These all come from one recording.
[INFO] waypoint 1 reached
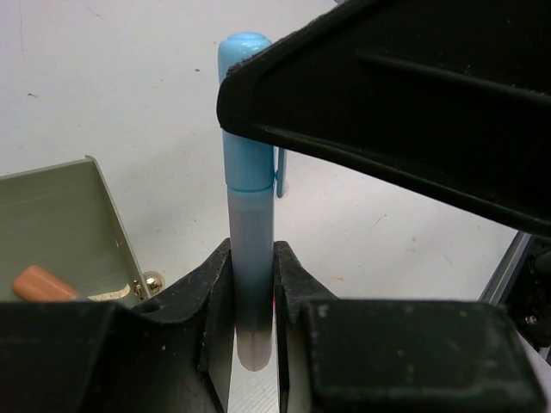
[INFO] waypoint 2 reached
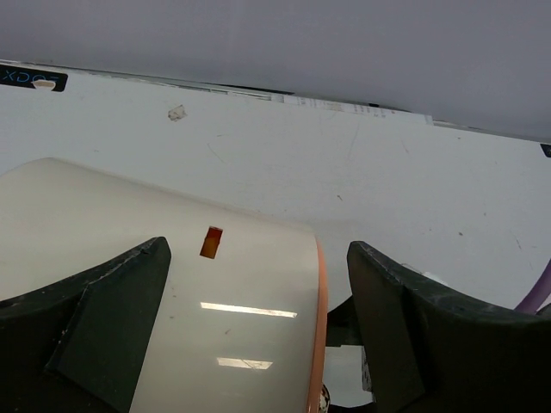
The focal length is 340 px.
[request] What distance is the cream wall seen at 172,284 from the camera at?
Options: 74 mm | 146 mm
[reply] 146 mm
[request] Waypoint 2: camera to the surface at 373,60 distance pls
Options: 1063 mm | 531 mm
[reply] 531 mm
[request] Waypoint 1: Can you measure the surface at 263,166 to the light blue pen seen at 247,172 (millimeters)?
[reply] 5 mm.
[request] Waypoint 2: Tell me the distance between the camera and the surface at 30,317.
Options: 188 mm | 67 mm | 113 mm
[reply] 67 mm
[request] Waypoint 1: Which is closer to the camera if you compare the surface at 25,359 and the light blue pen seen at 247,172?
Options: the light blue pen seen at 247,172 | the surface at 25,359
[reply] the surface at 25,359
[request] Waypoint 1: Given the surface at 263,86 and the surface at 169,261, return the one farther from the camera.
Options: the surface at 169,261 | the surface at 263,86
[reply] the surface at 169,261
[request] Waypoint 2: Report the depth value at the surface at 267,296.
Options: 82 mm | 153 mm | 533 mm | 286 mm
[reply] 153 mm
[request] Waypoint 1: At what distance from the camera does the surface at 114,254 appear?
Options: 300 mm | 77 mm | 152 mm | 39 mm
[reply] 300 mm
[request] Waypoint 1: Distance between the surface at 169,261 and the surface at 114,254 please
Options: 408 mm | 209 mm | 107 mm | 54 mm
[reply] 54 mm
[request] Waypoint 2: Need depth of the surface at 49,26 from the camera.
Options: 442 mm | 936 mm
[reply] 442 mm
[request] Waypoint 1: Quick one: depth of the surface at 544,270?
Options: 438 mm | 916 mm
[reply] 438 mm
